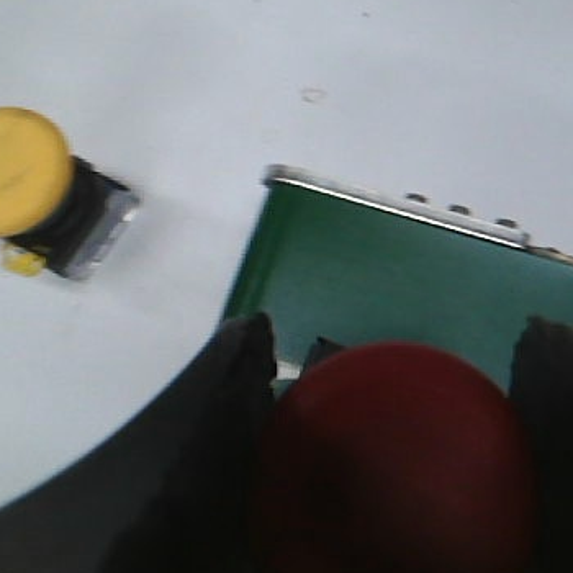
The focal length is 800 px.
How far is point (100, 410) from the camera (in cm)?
28.1
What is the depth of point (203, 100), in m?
0.313
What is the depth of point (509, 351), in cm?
22.5
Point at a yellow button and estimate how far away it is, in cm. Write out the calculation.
Position in the image: (2, 169)
Edges: (0, 108), (0, 236)
Size in the image = 236 − 108 = 128 px
True size ≈ 3.7 cm
Distance from the camera = focal length × true size ÷ size in the image = 800 × 3.7 ÷ 128 = 23.1 cm
